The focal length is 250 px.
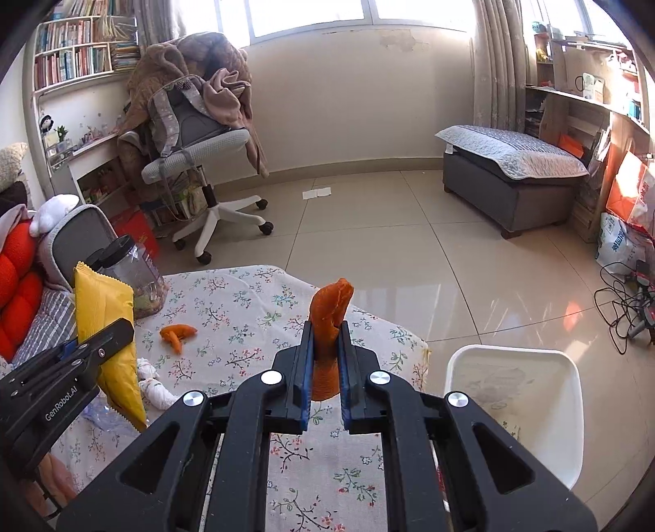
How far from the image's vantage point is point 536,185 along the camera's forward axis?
0.690m

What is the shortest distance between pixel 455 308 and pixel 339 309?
0.665 meters

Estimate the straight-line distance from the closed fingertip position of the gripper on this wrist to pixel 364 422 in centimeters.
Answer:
6.9

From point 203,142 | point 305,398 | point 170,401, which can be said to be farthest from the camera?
point 203,142

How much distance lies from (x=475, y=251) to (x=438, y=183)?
2.221 ft

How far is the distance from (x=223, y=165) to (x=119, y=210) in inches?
33.14

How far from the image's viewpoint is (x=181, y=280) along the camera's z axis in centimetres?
50.6

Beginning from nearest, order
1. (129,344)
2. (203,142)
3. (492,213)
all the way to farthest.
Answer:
(129,344)
(203,142)
(492,213)

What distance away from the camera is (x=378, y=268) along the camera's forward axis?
0.842m

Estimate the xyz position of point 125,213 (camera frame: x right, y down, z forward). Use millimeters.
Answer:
(-1144, -305, 1056)

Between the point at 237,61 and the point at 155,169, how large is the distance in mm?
698

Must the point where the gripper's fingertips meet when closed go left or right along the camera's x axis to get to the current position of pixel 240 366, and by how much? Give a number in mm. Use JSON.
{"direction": "left", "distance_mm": 124}

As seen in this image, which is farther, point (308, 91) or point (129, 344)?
point (308, 91)

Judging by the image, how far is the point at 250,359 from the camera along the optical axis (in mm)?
327

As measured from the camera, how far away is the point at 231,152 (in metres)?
0.874

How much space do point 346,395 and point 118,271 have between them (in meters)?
0.498

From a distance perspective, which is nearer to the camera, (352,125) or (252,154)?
(252,154)

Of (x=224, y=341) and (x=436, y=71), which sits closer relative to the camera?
(x=224, y=341)

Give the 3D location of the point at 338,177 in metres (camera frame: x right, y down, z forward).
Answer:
(0.070, -0.589, 1.584)

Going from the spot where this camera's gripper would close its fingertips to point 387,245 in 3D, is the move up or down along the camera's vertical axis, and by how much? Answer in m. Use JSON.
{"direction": "up", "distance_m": 0.119}

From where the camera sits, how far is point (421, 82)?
1.186 m

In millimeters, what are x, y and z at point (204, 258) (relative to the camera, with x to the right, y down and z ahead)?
(-534, -42, 1002)

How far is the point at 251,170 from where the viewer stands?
1.669 meters

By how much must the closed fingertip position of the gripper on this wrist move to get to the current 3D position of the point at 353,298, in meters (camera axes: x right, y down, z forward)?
(0.076, 0.056, 0.625)

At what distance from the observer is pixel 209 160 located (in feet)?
2.705

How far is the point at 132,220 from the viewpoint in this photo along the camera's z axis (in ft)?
3.306
